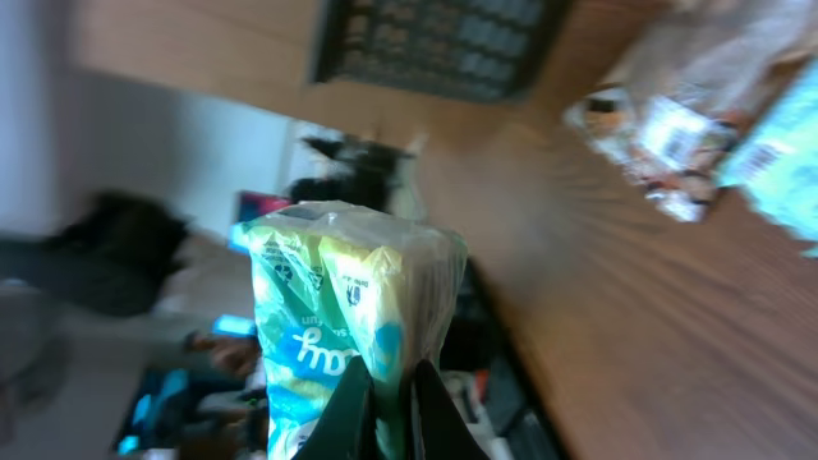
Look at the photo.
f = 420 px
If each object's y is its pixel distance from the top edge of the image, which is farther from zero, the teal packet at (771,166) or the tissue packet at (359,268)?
the tissue packet

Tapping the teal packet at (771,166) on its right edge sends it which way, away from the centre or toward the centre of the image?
toward the centre

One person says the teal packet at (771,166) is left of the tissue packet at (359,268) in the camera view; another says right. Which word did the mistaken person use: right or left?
left

